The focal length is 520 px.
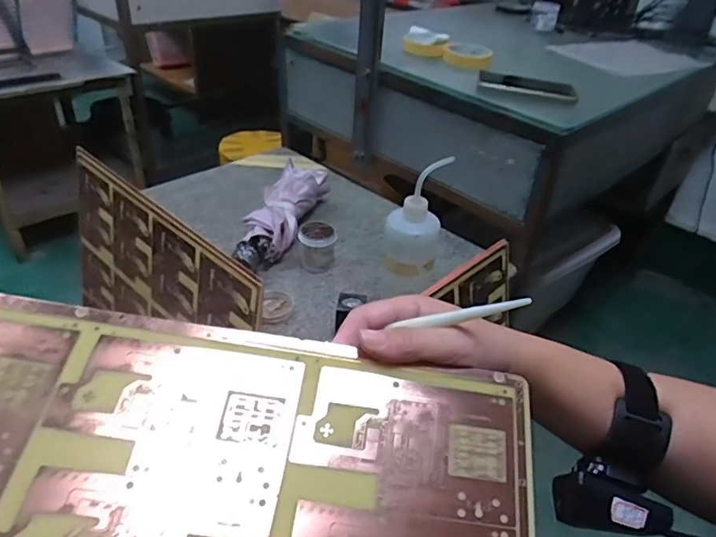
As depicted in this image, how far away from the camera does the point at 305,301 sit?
2.466ft

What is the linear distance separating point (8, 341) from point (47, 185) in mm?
1756

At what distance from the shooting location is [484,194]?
0.857m

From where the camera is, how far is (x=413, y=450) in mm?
278

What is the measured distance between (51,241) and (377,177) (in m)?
1.154

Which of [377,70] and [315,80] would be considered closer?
[377,70]

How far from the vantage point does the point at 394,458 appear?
0.276m

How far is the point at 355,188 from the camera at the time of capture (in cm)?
105.0

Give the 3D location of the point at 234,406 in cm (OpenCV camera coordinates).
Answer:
(-6.5, 7.3, 28.2)

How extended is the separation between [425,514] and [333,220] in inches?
28.15

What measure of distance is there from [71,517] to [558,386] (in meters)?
0.275

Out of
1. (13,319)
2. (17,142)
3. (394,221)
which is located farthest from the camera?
(17,142)

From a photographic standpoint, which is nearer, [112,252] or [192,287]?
[192,287]

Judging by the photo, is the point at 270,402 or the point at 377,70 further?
the point at 377,70

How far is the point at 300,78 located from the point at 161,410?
924 millimetres

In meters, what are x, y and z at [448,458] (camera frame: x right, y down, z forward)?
(0.049, 0.102, 0.279)

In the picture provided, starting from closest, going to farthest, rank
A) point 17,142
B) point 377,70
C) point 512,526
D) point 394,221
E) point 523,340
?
point 512,526
point 523,340
point 394,221
point 377,70
point 17,142

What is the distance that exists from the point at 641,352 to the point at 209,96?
2025 millimetres

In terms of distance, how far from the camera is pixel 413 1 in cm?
176.0

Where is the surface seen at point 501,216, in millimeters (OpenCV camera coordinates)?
(240, -86, 857)

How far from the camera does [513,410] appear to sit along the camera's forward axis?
0.297 meters

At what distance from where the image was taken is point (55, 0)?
1.486 metres

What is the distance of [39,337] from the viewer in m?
0.296
